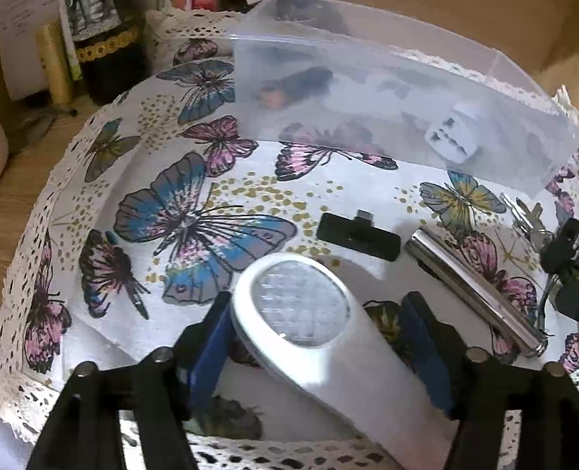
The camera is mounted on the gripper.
Guess how far the metal tube at x=470, y=291 is from the lens.
[1] 5 inches
[2] 1 inch
[3] 3 inches
Answer: 1
How far back from the lens is the white LED torch at x=322, y=343?
[1] 4 inches
[2] 2 inches
Answer: 1
how far away is the butterfly-print cloth at x=189, y=220 from the camera in this shot
[1] 12 inches
[2] 26 inches
[3] 6 inches
Answer: 3
